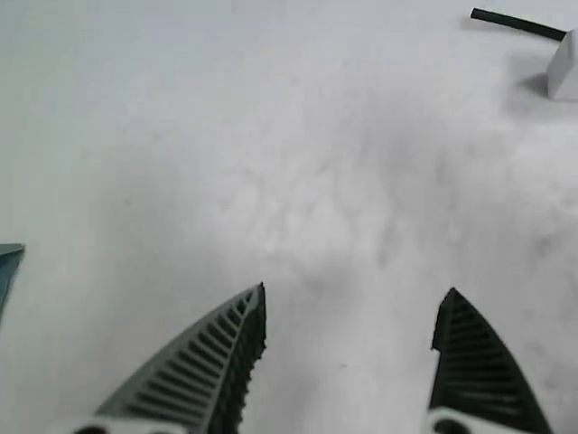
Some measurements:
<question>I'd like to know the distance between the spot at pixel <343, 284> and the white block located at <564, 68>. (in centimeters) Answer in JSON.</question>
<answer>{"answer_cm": 12.5}</answer>
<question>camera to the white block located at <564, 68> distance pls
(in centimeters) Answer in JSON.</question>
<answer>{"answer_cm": 16.6}</answer>
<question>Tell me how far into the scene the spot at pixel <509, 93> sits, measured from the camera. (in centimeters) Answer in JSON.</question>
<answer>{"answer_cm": 17.8}</answer>
